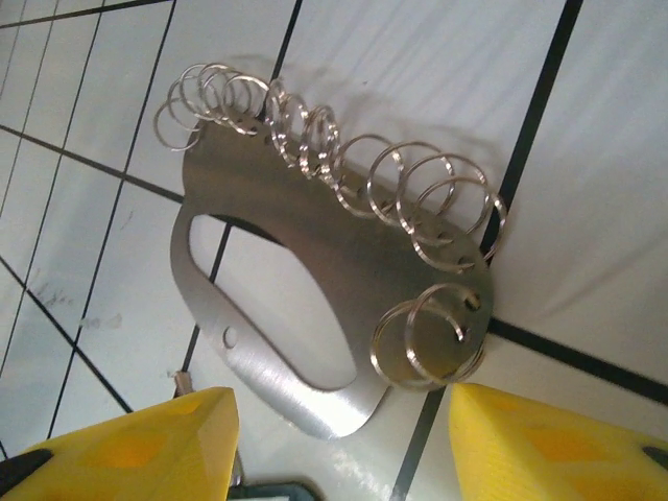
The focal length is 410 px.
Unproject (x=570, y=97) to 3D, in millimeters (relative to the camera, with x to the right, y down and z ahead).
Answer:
(56, -37, 96)

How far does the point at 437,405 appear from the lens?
0.10m

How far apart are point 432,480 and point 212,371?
91 millimetres

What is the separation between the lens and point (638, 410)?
81 millimetres

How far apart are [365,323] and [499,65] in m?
0.08

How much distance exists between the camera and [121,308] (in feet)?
0.68

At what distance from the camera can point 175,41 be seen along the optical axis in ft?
0.69

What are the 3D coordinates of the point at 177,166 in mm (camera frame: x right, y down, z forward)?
(-73, -41, 193)

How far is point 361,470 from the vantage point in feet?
0.38

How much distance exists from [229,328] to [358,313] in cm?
5.9

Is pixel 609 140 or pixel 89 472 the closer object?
pixel 89 472

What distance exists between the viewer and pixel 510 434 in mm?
68

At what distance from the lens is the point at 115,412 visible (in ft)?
0.64

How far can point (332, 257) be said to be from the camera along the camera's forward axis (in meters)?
0.13

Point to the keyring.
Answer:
[388, 284]

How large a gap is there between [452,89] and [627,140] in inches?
1.79

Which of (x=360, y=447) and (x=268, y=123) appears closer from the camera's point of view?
(x=360, y=447)

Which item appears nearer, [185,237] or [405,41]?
[405,41]
